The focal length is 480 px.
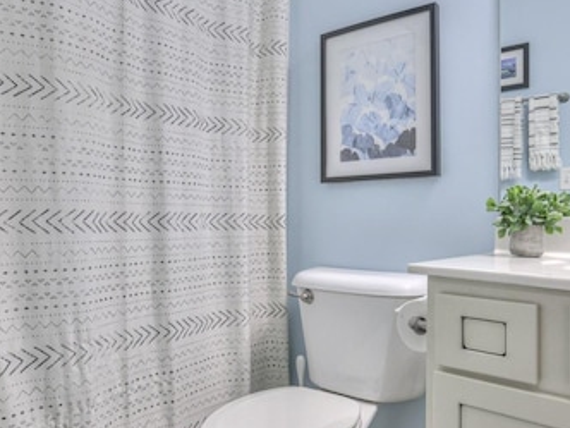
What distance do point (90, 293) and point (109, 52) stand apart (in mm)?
657

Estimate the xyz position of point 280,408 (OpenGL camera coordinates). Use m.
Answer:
(-0.01, -0.52, -1.30)

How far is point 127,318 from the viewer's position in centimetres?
139

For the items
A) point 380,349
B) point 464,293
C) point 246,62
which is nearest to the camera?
point 464,293

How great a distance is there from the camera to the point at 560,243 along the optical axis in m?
1.29

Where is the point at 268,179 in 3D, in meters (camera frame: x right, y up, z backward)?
(-0.06, 0.13, -1.79)

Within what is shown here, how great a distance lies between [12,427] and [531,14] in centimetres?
169

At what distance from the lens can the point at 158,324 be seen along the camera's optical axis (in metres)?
1.47

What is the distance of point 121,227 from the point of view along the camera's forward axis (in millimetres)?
1383

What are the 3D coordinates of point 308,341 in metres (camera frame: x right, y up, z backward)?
(0.08, -0.42, -1.60)

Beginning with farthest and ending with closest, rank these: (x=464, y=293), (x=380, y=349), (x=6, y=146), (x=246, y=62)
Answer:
1. (x=246, y=62)
2. (x=380, y=349)
3. (x=6, y=146)
4. (x=464, y=293)

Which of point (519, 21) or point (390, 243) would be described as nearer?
point (519, 21)

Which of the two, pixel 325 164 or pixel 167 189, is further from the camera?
pixel 325 164

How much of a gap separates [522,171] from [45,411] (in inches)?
55.0

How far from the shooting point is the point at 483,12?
139 cm

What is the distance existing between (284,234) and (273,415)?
27.6 inches

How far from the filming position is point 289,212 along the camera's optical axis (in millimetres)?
1898

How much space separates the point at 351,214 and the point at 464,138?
1.52 feet

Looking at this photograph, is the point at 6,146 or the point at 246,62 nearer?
the point at 6,146

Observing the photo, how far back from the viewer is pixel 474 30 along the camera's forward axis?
1.41m

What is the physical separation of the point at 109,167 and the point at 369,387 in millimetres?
988

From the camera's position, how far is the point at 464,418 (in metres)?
0.97

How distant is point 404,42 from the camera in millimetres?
1546
